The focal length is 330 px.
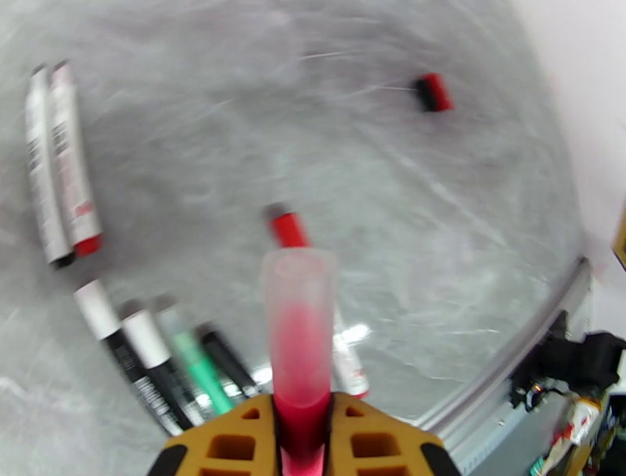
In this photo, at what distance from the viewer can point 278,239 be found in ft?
0.695

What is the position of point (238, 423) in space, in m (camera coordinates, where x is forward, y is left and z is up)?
(0.072, 0.017, -0.044)

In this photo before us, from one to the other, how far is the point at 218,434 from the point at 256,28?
24.8cm

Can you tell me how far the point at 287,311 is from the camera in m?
0.064

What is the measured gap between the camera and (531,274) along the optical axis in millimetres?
353

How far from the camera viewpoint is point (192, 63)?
0.606 feet

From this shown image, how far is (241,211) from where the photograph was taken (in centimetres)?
20.2

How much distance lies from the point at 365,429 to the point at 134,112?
0.670ft

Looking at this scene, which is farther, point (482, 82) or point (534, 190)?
point (534, 190)

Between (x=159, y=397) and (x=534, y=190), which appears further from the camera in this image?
(x=534, y=190)

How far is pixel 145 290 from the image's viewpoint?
17.8 centimetres

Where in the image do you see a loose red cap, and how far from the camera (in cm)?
(433, 91), 25.6 cm

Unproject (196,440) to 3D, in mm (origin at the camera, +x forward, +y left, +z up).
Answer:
(64, 26, -45)

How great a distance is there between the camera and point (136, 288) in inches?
6.92

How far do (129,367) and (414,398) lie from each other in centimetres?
23.8

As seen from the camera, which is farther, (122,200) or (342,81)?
(342,81)

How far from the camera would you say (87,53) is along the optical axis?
0.152m

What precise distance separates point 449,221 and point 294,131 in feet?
0.528
